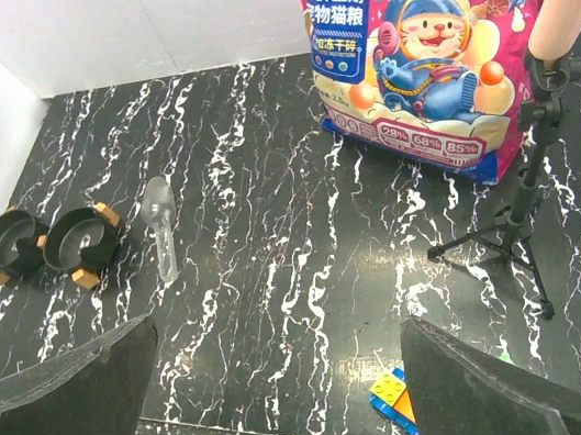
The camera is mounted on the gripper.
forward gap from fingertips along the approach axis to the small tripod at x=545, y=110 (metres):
0.23
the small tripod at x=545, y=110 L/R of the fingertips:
right
